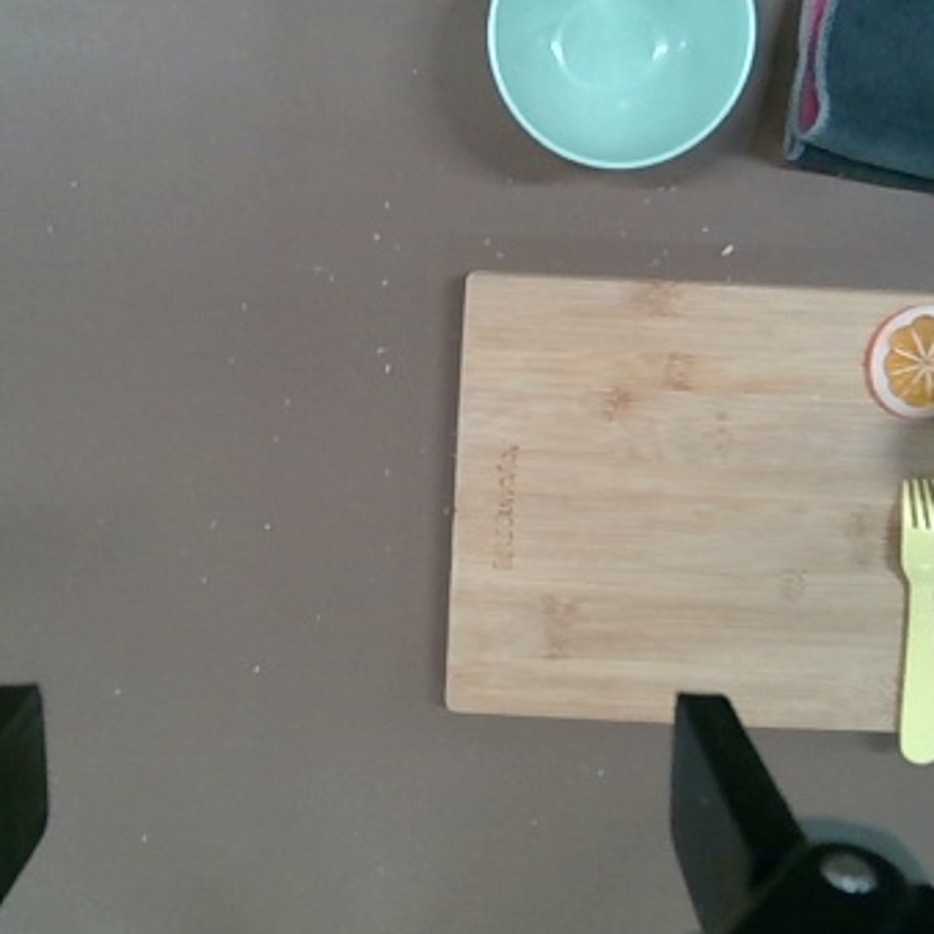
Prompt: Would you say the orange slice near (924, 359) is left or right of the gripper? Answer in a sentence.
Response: To bring the tool in line with the orange slice near (924, 359), nudge it right.

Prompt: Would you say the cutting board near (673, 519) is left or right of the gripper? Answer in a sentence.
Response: To bring the tool in line with the cutting board near (673, 519), nudge it right.

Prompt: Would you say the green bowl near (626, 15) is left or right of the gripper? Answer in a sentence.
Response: To bring the tool in line with the green bowl near (626, 15), nudge it right.

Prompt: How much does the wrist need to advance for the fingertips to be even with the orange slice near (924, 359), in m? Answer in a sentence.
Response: Along the tool axis, the orange slice near (924, 359) sits beyond the tool tip by 0.37 m.

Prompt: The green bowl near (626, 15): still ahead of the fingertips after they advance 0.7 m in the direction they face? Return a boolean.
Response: false

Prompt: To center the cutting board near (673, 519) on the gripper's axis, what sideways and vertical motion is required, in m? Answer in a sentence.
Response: Aligning the claw with the cutting board near (673, 519) in the end effector's frame takes 0.14 m to the right and 0.08 m down.

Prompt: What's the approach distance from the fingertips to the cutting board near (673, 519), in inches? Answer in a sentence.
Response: Depth-wise, along the approach, the cutting board near (673, 519) lies in front of the fingers by 15 in.

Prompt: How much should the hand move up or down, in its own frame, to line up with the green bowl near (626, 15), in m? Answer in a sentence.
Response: In the end effector's frame, the vertical correction needed to align with the green bowl near (626, 15) is 0.17 m up.

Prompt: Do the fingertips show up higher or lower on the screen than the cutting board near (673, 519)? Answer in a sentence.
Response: The fingertips are lower in the photo.

